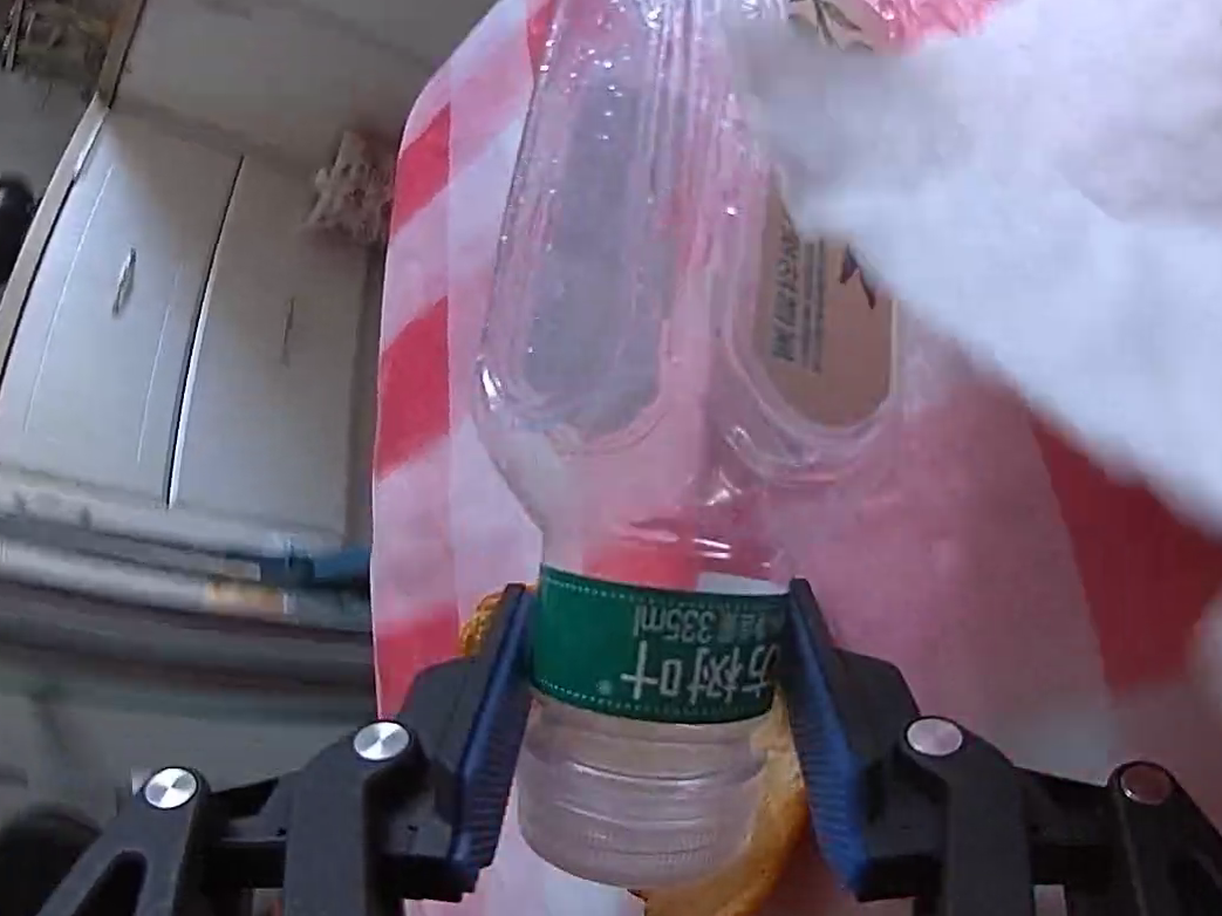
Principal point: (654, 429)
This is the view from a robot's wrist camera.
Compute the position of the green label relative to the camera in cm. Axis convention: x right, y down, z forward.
[-0.4, 3.2, 9.9]
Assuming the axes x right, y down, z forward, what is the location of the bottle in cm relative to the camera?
[0.3, -0.9, 10.4]
